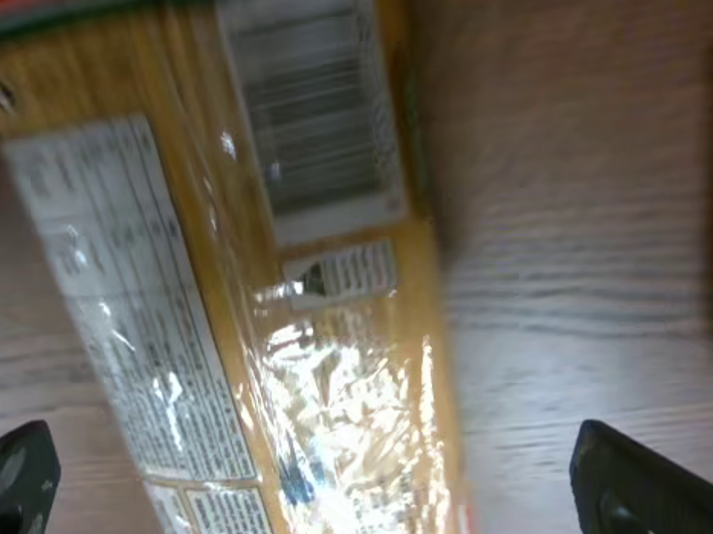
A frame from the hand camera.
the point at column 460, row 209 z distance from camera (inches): 4.9
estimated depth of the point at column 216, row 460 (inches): 4.3
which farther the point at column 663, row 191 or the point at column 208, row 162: point at column 663, row 191
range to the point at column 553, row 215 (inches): 4.9
